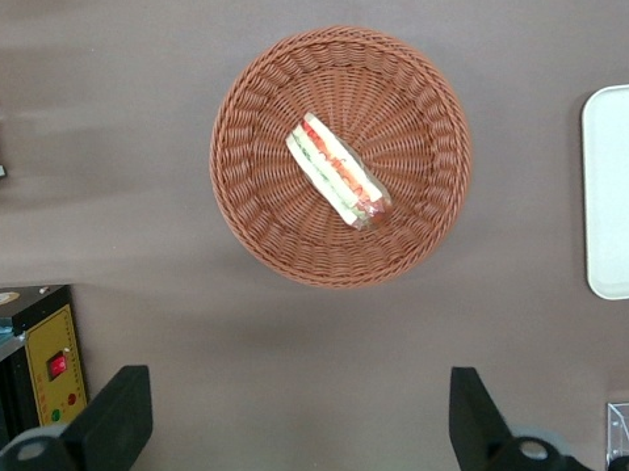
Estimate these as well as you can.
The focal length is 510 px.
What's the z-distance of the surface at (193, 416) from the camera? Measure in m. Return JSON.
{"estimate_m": 0.713}
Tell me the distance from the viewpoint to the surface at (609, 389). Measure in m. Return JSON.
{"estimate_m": 0.663}
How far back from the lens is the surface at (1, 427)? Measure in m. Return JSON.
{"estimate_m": 0.573}
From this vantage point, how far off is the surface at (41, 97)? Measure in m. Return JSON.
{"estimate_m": 0.632}
